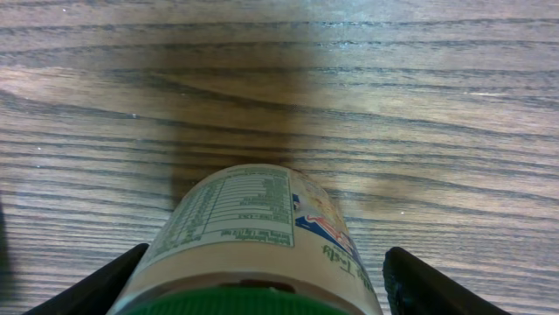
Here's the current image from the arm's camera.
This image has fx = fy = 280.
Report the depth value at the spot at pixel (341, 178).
Somewhere near 4.2 in.
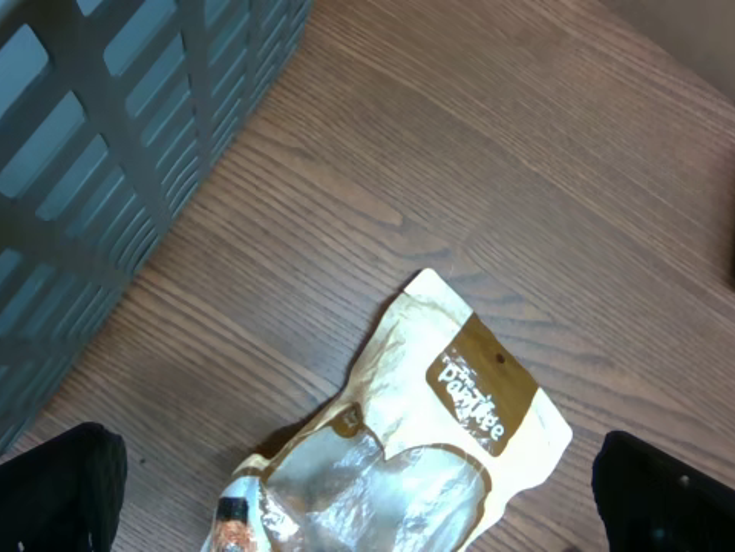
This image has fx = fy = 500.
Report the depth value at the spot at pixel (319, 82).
Somewhere near 13.7 in.
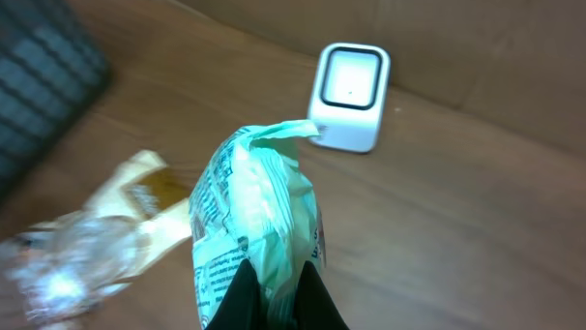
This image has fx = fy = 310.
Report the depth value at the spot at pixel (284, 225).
Somewhere near 3.3 in.
